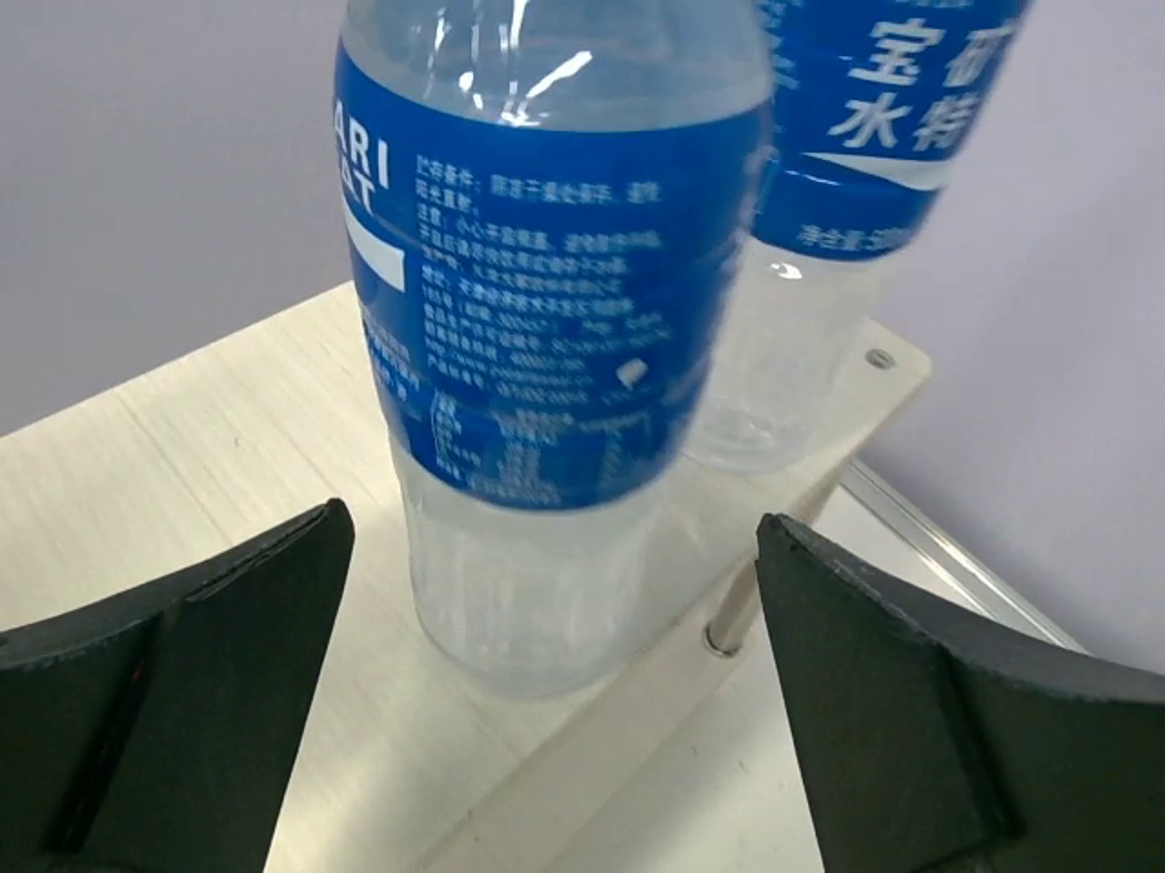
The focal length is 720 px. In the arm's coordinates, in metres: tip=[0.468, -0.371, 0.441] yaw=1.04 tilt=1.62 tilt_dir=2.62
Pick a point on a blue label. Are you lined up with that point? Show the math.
Blue label: at (547, 328)
Spot straight below the gripper: (551, 525)
Offset right in the image: about -0.004 m
Offset up in the image: about -0.013 m, after correcting for the viewing angle (in raw pixels, the point is above the landing spot)
Image right, in the arm's axes = (cos(yaw), sin(yaw)) = (cos(1.04), sin(1.04)) = (0.506, 0.862)
Image up, in the arm's axes = (-sin(yaw), cos(yaw)) = (-0.862, 0.506)
Move = offset right * image right + offset up * image up = -0.004 * (0.506, 0.862) + (-0.013) * (-0.862, 0.506) = (0.009, -0.010) m
Target = tip + move = (0.468, -0.371) + (0.009, -0.010) = (0.477, -0.381) m
Length of the move = sqrt(0.009^2 + (-0.010)^2) = 0.013 m
Lined up (within 0.02 m)? 0.013 < 0.02, so yes
